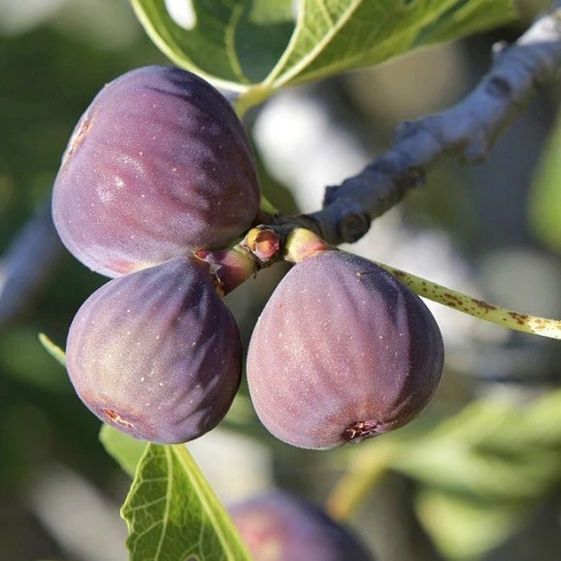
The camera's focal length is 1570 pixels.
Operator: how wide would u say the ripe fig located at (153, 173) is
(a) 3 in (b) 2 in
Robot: (b)
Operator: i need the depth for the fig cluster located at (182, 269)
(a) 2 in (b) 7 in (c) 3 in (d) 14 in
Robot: (d)
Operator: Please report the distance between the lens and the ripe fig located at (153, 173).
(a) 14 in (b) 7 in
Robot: (a)
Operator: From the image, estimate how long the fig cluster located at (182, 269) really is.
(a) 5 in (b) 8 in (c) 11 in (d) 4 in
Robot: (d)
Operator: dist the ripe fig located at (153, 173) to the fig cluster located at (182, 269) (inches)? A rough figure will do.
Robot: 1 in
